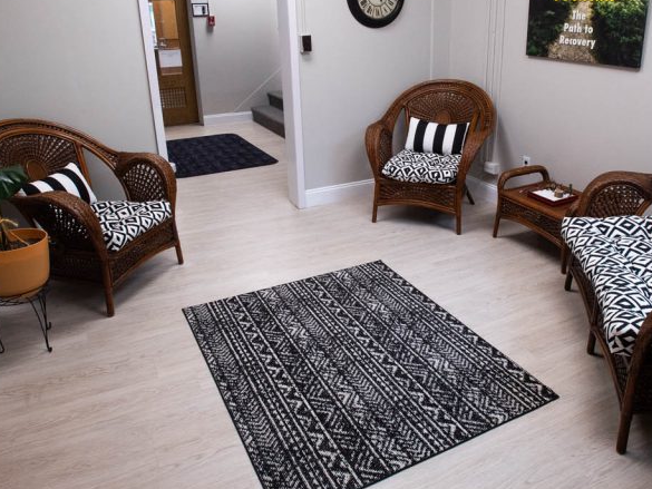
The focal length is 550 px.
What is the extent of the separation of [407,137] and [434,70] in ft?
2.28

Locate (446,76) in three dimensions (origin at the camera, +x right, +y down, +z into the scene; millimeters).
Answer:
(981, -1366, 4304)

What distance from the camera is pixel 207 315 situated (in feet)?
9.50

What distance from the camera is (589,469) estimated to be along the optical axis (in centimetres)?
185

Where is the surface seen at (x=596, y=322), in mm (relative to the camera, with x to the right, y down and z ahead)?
(1110, 318, 2186)

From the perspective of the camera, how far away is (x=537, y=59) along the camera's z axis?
3.46 metres

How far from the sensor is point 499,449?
77.2 inches

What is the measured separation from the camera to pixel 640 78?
2.83 metres

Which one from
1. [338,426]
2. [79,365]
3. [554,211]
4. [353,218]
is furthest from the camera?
[353,218]

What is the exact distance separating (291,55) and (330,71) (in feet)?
1.04

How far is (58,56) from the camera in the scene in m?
3.31

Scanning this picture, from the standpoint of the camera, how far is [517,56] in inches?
142

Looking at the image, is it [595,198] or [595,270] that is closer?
[595,270]

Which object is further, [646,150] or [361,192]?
[361,192]

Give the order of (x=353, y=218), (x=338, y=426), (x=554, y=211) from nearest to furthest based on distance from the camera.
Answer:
(x=338, y=426), (x=554, y=211), (x=353, y=218)

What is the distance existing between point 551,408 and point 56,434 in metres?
1.86

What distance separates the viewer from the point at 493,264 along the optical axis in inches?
128

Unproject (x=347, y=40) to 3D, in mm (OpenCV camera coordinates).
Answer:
(162, -1500, 3943)

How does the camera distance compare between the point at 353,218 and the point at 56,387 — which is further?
the point at 353,218

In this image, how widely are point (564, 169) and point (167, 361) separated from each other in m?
2.64

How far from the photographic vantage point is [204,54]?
683 cm

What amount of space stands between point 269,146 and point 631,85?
3.91 meters

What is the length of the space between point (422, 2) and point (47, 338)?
334 centimetres
